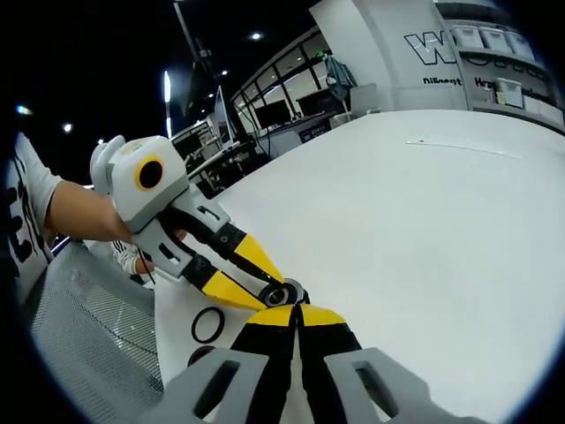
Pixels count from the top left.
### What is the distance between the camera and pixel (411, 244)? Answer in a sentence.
The depth is 5.6 inches.

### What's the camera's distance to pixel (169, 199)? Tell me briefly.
5.8 inches or so.

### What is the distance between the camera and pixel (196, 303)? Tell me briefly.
Roughly 7.4 inches.

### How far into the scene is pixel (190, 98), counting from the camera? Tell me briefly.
24.0 inches.

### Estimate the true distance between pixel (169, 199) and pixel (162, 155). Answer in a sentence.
I get 1.7 inches.

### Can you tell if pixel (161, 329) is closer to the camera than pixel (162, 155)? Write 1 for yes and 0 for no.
0

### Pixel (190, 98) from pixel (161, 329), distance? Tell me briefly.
~33.3 inches

